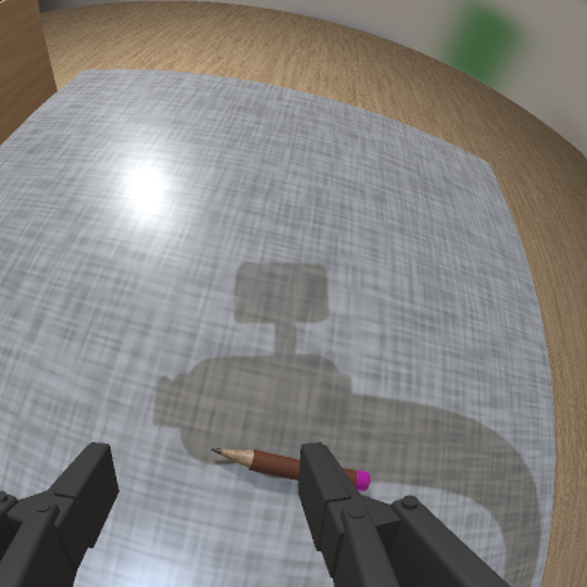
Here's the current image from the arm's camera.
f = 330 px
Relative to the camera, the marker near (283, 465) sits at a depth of 18.7 centimetres.
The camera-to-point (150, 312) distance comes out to 22.9 centimetres.
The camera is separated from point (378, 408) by 23.5 centimetres.
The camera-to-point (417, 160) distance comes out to 41.8 centimetres.
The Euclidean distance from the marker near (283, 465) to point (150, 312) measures 14.4 centimetres.
